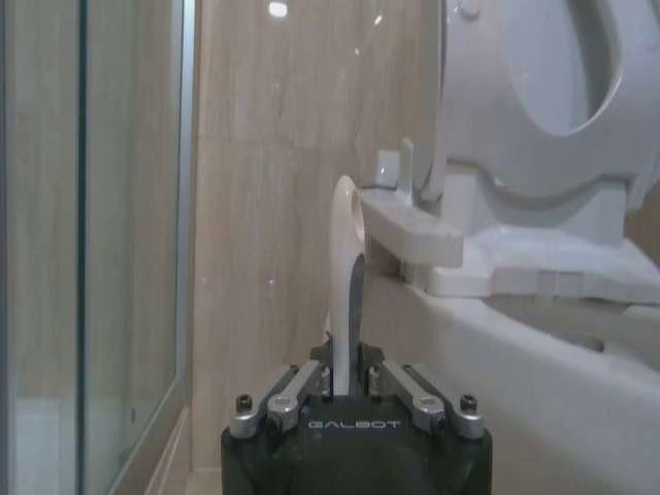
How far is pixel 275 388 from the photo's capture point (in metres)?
0.14

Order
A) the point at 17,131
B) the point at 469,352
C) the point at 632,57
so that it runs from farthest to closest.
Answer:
the point at 632,57 → the point at 469,352 → the point at 17,131

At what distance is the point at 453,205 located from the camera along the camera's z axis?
1.686 feet

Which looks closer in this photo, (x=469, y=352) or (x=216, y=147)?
(x=469, y=352)

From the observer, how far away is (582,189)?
1.740 feet

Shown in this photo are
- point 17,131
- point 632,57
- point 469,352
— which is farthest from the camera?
point 632,57

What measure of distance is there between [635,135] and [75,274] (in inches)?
29.78

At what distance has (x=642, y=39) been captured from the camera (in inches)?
19.89

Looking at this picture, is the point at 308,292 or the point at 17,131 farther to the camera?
the point at 308,292

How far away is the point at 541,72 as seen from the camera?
22.09 inches

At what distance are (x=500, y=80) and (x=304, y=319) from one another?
0.49 meters

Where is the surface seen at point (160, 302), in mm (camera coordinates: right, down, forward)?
(-307, 65, 592)

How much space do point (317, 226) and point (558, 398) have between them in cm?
52.4

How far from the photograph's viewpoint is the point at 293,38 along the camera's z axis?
2.305ft

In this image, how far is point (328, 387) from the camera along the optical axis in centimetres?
16.6

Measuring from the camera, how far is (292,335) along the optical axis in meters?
0.74

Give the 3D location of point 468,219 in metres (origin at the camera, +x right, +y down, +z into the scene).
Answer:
(0.209, -0.040, 0.521)

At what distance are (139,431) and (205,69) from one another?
1.675 ft

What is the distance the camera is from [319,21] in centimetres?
71.0

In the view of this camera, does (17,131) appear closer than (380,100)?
Yes

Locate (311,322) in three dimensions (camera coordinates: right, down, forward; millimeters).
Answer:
(-49, 113, 738)

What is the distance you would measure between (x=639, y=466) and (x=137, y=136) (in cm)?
61.4

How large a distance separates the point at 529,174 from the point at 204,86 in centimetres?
60.9
